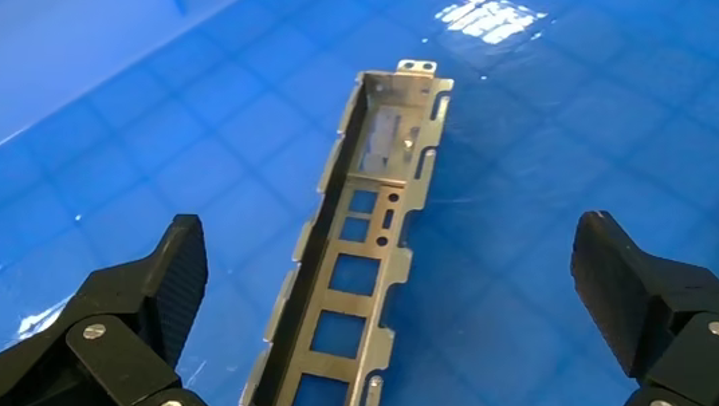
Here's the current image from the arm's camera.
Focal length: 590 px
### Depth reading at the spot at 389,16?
26.2 centimeters

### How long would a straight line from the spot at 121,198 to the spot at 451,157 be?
12.9 centimeters

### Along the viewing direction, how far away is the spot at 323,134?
23.0 centimeters

